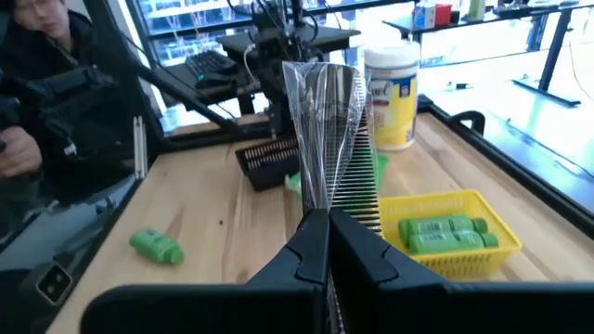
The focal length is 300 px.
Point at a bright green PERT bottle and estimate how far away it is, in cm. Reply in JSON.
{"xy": [457, 222], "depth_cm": 39.1}
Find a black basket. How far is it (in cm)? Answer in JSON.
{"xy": [279, 160], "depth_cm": 64.2}
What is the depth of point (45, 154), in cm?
76.3
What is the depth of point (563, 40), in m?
2.973
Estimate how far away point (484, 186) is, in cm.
52.8
